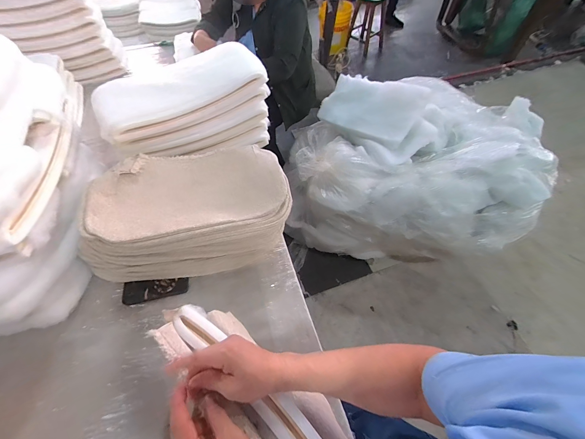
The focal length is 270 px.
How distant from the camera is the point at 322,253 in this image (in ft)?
4.99

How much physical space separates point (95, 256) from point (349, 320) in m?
1.17

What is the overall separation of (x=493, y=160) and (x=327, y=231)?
76.9cm

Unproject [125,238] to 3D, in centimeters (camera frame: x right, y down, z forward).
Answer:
(-35.6, 4.1, 58.3)

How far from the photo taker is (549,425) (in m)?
0.19

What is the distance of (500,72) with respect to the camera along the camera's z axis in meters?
2.10

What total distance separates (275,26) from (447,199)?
105.7cm

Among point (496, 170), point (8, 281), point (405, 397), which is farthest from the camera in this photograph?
point (496, 170)

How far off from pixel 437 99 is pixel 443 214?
0.77 meters

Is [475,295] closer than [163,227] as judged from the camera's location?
No

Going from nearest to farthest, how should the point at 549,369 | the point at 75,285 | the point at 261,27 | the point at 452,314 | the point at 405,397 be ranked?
the point at 549,369
the point at 405,397
the point at 75,285
the point at 261,27
the point at 452,314

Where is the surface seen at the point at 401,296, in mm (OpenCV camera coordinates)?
(583, 411, 1442)

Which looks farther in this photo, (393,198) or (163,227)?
(393,198)

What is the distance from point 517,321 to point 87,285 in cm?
180.3

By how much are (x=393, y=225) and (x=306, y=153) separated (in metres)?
0.52

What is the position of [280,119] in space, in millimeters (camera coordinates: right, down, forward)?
(-65, -559, 1511)

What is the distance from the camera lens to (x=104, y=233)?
1.925 ft

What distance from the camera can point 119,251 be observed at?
1.975 feet

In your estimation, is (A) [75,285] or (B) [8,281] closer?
(B) [8,281]

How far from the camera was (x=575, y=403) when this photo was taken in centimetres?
18.9

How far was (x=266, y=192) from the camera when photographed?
26.86 inches

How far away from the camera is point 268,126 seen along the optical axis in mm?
919

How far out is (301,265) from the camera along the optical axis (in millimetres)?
1581
